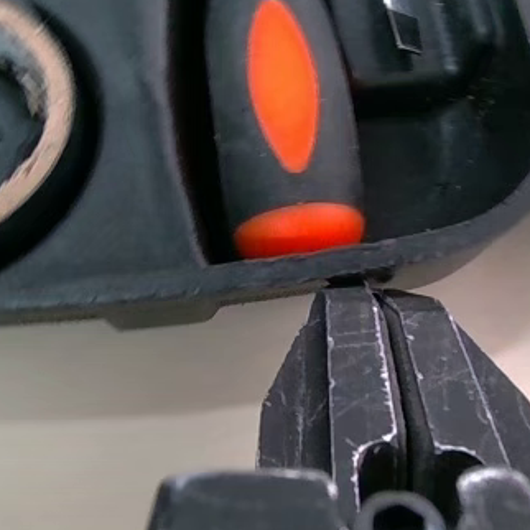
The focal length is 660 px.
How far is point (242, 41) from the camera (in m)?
0.117
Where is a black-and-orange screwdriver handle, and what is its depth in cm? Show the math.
Position in the image: (285, 127)
Endpoints: (209, 79), (342, 62)
Apparent size = sqrt((342 - 209)**2 + (79 - 62)**2) = 134 px
Real size ~ 2.4 cm
Depth = focal length * real size / apparent size = 660 * 2.4 / 134 = 11.8 cm
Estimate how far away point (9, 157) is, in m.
0.111
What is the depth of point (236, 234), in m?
0.110
